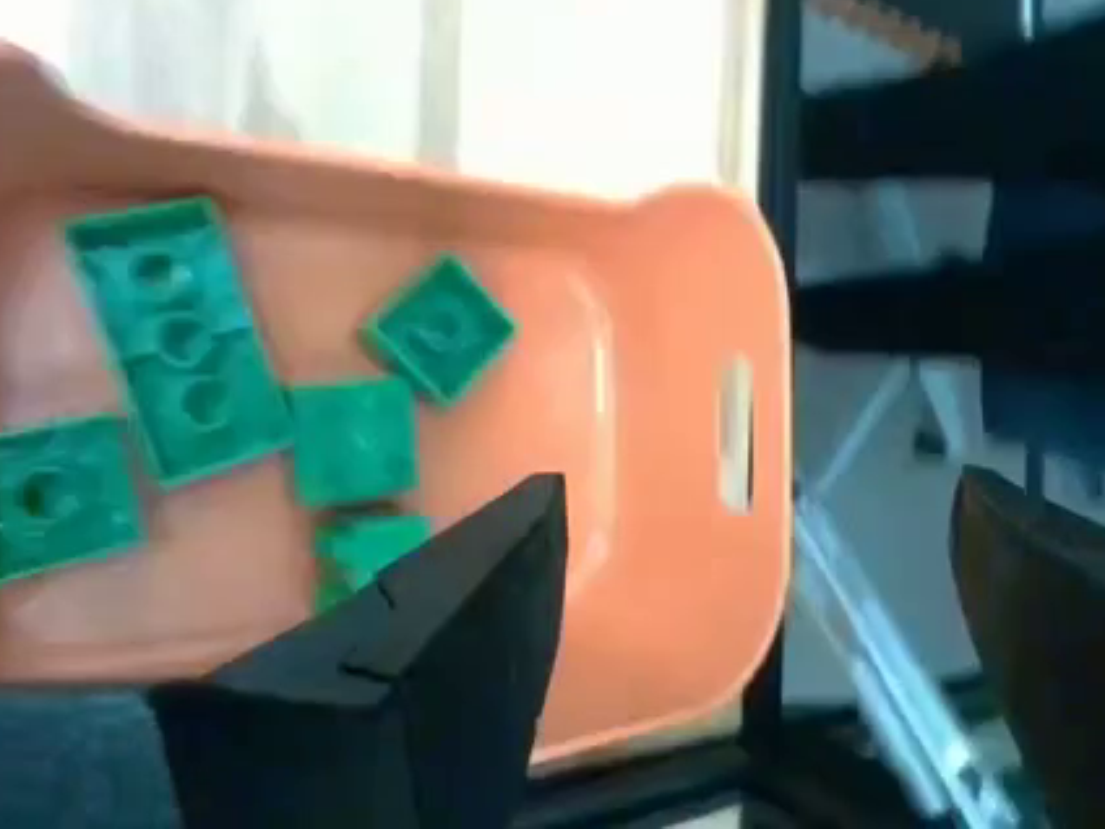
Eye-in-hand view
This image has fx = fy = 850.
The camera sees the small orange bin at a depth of 281 millimeters.
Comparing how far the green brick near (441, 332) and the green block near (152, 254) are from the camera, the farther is the green brick.
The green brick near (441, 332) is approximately 34 millimeters in width.
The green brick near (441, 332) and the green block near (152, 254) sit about 74 millimeters from each other.
